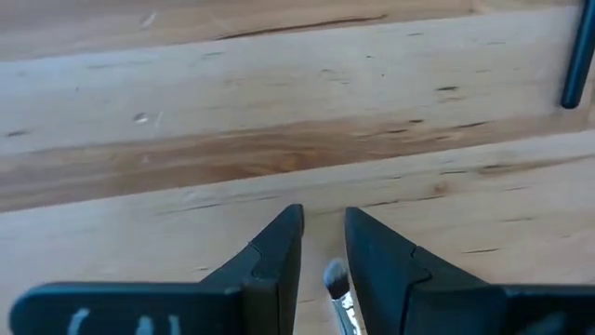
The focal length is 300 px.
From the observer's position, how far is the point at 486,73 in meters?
0.104

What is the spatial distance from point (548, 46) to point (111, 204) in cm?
16.0

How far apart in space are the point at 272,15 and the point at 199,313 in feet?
0.283

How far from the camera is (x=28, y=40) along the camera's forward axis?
0.088 m

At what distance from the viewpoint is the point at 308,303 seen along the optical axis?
117 millimetres

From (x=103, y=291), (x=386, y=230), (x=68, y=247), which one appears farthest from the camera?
(x=68, y=247)

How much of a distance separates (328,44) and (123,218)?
93 mm

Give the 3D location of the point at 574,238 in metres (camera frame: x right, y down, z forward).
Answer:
(0.112, 0.028, 0.122)

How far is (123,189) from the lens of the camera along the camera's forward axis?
0.339 feet

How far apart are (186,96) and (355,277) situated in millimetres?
79

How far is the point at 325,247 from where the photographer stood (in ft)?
0.372

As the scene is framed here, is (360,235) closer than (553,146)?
Yes

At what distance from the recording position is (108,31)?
0.295ft

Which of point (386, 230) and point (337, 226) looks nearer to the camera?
point (386, 230)

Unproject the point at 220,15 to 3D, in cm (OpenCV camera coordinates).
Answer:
(-2.4, -4.7, 9.1)

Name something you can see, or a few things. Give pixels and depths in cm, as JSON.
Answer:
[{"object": "dark brush", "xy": [334, 277], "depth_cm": 11.6}]

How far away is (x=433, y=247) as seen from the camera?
0.116 m

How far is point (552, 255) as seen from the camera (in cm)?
12.4
